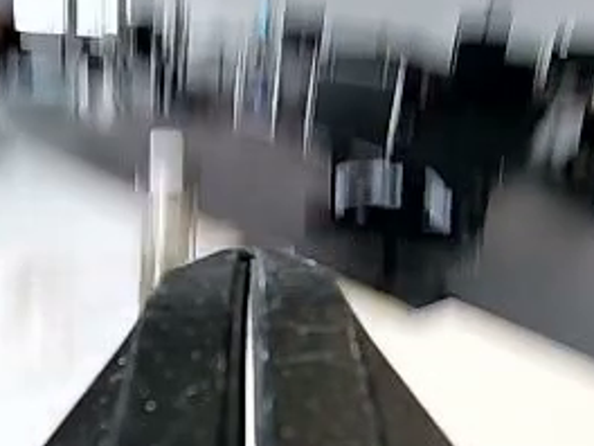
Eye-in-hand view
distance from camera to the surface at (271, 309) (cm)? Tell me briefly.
The z-distance from the camera to the surface at (271, 309) is 7.4 cm.
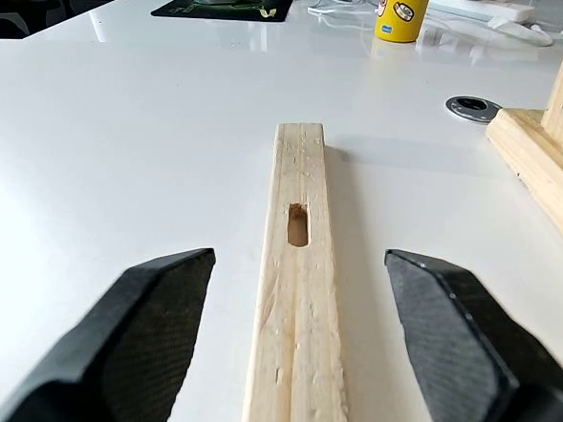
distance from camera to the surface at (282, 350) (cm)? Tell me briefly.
The z-distance from the camera to the surface at (282, 350) is 10.3 cm.
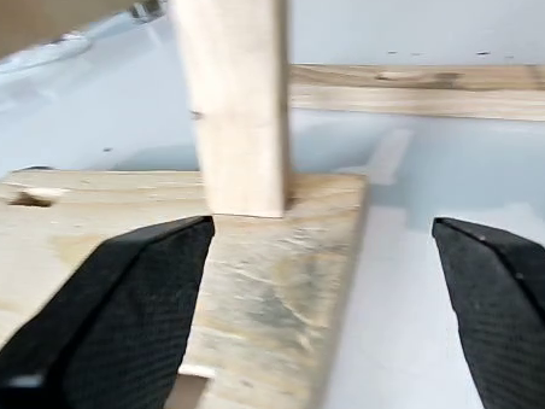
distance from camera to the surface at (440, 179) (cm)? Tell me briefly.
The z-distance from the camera to the surface at (440, 179) is 18.7 cm.
